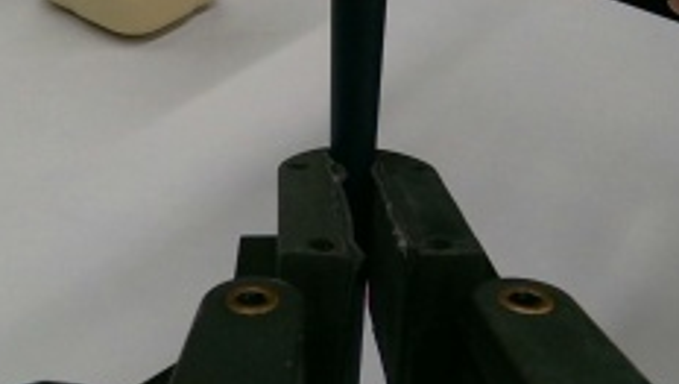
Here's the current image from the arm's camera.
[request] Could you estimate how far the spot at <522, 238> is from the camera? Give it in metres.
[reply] Roughly 0.267 m.
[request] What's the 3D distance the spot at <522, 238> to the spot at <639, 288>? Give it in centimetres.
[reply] Roughly 4.8 cm.
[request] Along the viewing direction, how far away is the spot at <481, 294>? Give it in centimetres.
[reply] Roughly 7.7 cm.
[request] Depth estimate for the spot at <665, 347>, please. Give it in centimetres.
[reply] Roughly 23.7 cm.
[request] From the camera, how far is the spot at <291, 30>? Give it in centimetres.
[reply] Roughly 36.2 cm.
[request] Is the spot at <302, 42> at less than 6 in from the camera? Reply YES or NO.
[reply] NO.
